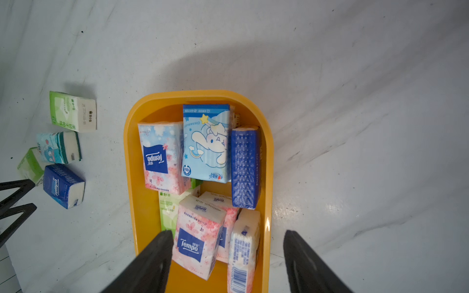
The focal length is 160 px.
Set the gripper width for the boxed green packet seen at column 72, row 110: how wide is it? About 52 millimetres.
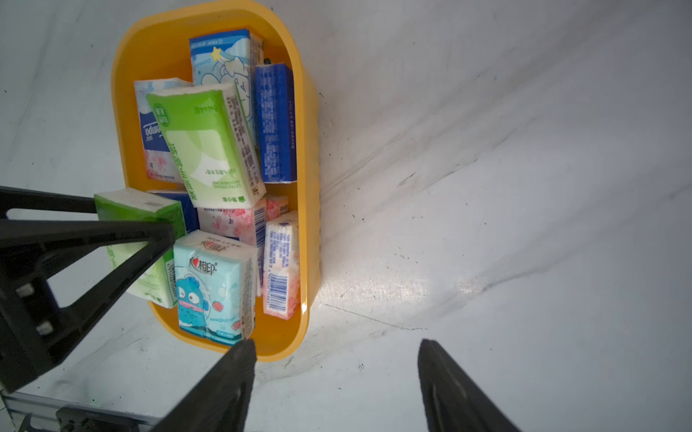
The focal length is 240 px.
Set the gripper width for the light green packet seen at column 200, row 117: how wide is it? About 51 millimetres.
